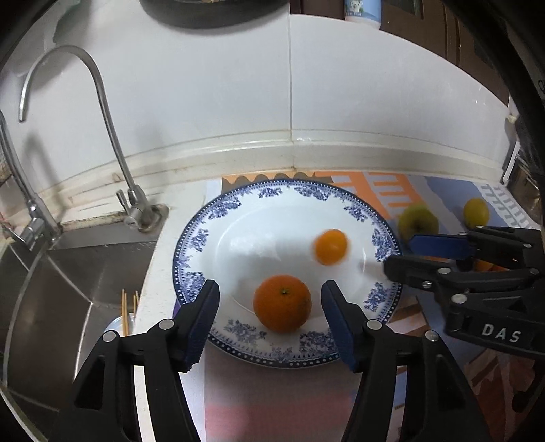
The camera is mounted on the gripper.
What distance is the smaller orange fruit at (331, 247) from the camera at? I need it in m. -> 0.174 m.
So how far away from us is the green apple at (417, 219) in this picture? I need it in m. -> 0.169 m.
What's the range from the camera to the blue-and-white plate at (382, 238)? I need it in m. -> 0.191 m.
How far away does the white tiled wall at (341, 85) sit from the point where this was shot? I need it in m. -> 0.236 m.
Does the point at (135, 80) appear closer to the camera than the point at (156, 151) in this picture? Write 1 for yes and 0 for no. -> 1
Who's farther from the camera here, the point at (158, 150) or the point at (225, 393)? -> The point at (158, 150).
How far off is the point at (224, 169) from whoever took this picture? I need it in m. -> 0.307 m.
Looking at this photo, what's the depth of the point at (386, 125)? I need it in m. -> 0.279 m.
